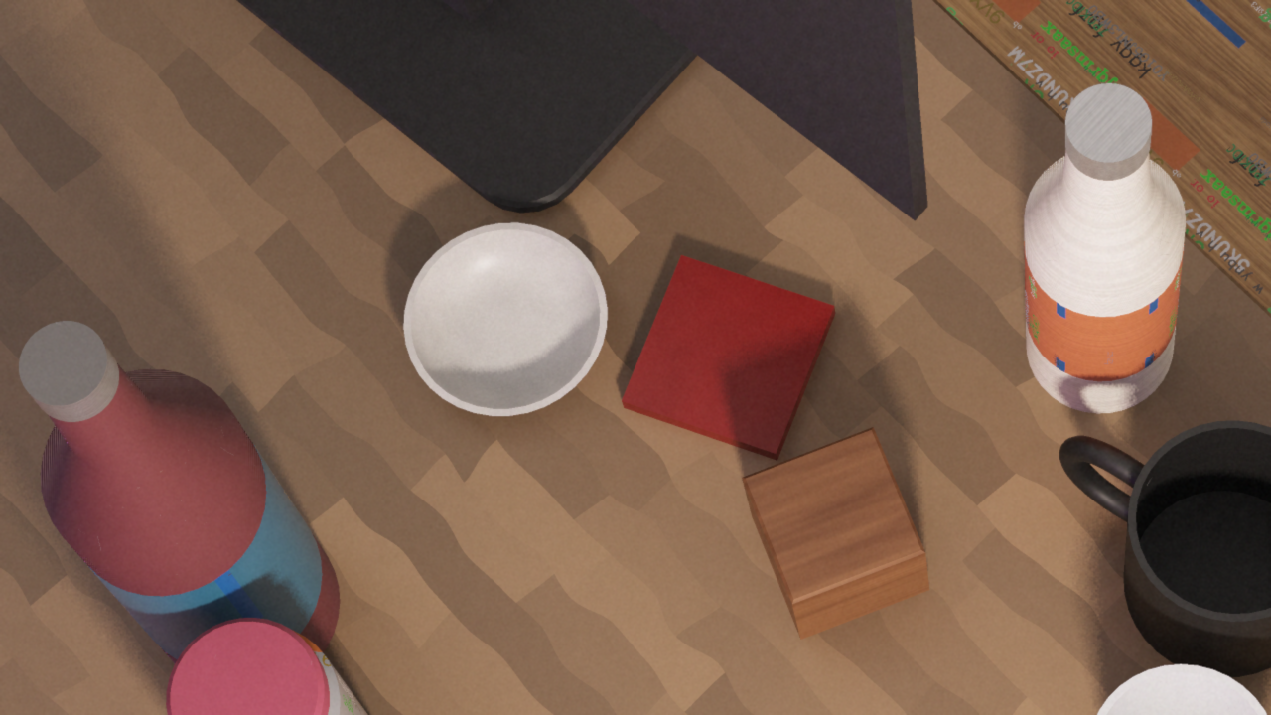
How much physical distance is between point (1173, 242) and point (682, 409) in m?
0.238

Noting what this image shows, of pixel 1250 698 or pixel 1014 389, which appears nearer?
pixel 1250 698

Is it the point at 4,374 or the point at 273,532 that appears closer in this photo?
the point at 273,532

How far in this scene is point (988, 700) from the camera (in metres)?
1.450

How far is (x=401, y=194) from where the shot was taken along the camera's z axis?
5.084 ft

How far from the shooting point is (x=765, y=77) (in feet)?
4.635

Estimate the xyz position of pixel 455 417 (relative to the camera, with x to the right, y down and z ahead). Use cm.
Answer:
(-7.5, 2.5, 151.4)

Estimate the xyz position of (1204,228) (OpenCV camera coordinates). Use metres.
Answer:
(0.375, -0.085, 2.405)

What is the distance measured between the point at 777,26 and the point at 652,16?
4.68 inches

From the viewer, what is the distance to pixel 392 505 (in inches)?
59.20

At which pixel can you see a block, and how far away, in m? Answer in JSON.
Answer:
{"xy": [837, 532], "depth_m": 1.422}

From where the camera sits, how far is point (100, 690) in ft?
4.890

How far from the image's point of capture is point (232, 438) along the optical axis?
1.314 m

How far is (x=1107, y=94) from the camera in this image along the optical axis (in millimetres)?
1281

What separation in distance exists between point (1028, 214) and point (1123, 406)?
0.146 metres

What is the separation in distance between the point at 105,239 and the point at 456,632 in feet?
0.770

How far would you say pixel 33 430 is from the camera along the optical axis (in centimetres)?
153.2

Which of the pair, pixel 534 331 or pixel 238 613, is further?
pixel 534 331
